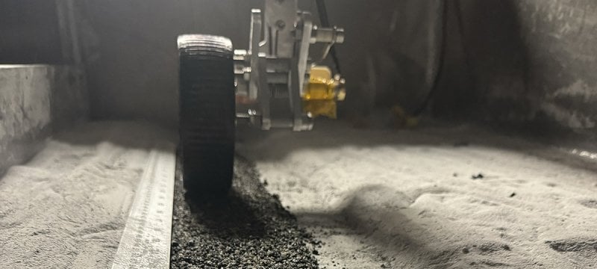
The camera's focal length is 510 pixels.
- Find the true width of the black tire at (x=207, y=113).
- about 2.0in
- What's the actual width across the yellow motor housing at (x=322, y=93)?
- about 1.8in
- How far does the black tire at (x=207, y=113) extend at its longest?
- about 5.8in
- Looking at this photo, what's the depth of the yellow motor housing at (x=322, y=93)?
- about 22.4in
